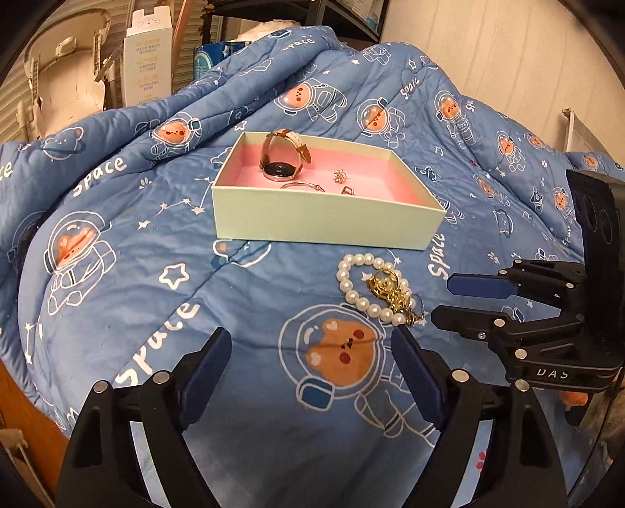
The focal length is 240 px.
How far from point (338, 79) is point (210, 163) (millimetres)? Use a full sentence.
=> Point (338, 79) lies at a distance from point (210, 163) of about 244 millimetres.
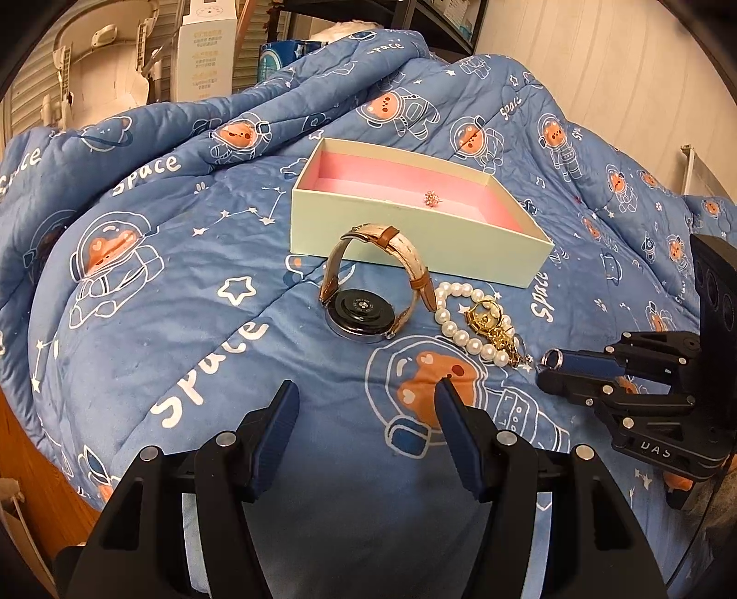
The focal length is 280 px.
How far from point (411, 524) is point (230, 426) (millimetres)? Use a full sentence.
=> Point (411, 524) lies at a distance from point (230, 426) of about 83 millimetres.
